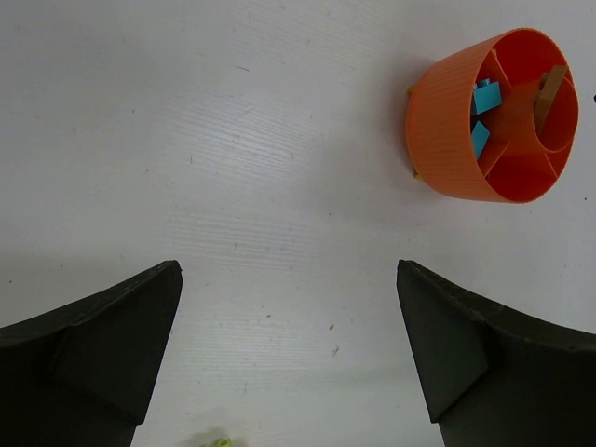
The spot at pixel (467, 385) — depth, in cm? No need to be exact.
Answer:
9 centimeters
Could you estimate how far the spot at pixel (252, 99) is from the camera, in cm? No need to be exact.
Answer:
31 centimeters
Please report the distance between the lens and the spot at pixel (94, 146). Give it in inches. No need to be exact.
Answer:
10 inches
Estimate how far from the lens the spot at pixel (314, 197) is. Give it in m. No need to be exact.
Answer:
0.35 meters
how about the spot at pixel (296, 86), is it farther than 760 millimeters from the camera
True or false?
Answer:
false
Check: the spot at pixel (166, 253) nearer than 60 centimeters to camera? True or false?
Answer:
true
